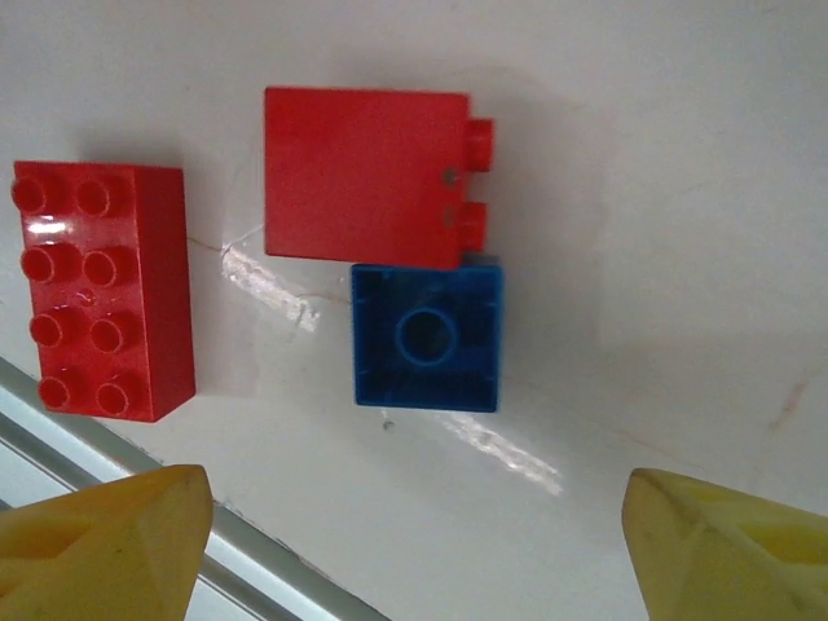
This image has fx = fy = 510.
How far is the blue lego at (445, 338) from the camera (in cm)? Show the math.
Actual size: about 3.1 cm
Endpoints: (353, 338), (500, 338)
Size in the image = 500 - 353 = 147 px
Distance from the camera = focal length * actual size / size in the image = 510 * 3.1 / 147 = 10.8 cm
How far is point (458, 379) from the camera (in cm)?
11.1
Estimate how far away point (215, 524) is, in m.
0.154
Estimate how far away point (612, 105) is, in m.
0.113
